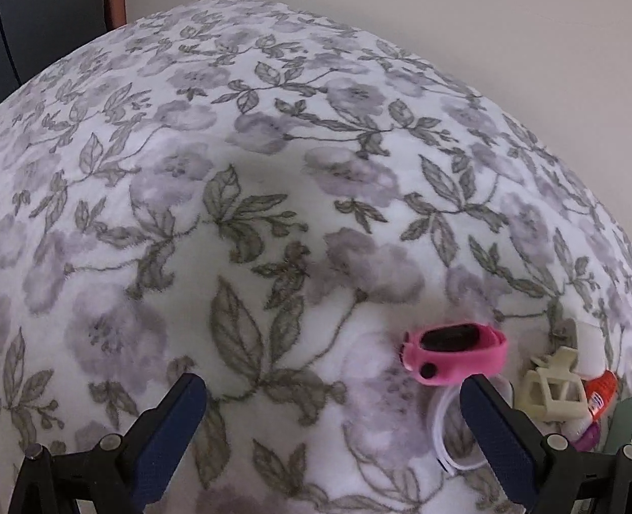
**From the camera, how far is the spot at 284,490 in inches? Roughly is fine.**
5

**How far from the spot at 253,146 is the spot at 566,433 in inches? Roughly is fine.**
13

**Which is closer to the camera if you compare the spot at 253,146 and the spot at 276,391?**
spot at 276,391

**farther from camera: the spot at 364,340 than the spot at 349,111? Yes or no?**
No

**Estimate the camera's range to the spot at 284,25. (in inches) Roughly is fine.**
15

